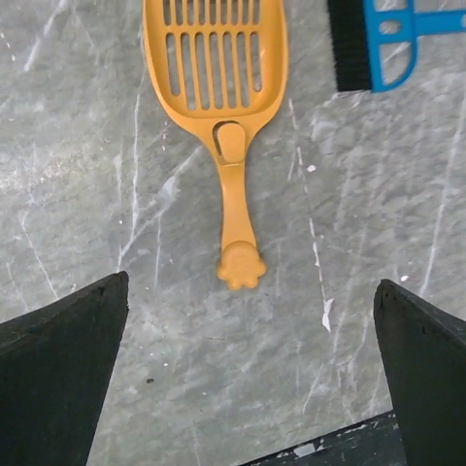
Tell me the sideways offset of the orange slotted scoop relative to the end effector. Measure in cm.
3.9cm left, approximately.
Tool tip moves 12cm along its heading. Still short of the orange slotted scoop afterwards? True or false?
True.
